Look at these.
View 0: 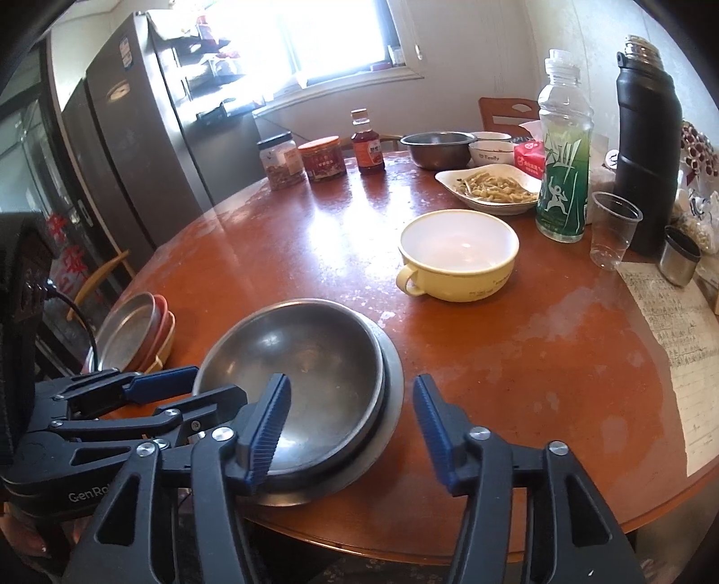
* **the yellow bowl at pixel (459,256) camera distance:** 26.7 cm
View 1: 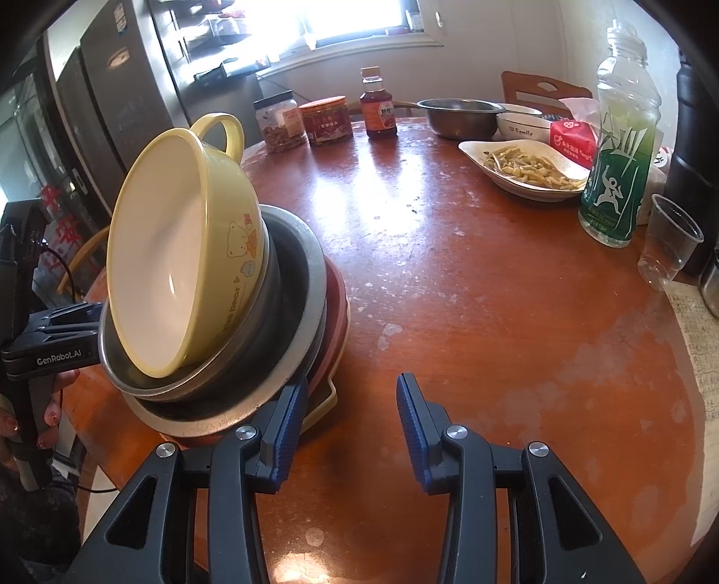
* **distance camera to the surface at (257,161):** 54.0 cm
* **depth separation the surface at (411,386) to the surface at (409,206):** 17.3 cm
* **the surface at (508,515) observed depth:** 9.1 cm
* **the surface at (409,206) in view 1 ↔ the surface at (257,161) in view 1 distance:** 44.6 cm
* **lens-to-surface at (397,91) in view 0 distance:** 105.3 cm
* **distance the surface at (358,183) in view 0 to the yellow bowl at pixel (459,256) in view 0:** 35.5 cm
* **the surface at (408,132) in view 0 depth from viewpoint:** 119.2 cm
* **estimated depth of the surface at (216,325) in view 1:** 9.0 cm
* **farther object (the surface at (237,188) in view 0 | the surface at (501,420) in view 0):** the surface at (237,188) in view 0
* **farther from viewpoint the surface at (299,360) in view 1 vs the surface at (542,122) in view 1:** the surface at (542,122) in view 1
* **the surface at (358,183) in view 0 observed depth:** 53.7 cm
